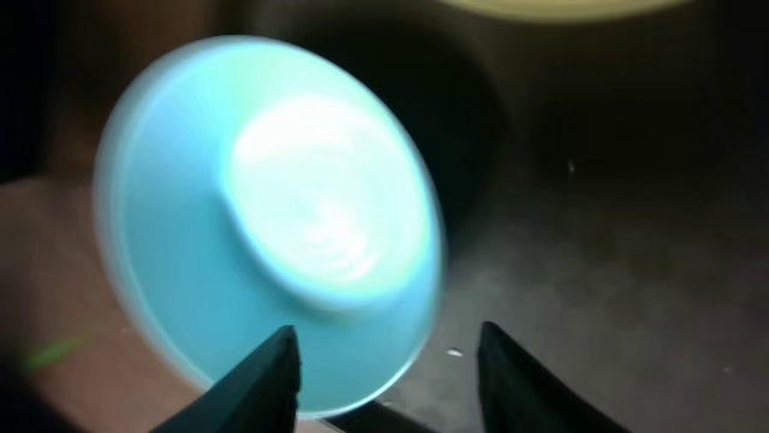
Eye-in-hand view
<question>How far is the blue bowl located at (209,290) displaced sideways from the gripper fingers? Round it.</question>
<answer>Maybe 7 cm to the left.</answer>
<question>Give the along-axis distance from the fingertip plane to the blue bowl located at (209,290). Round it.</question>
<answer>Around 6 cm forward.</answer>
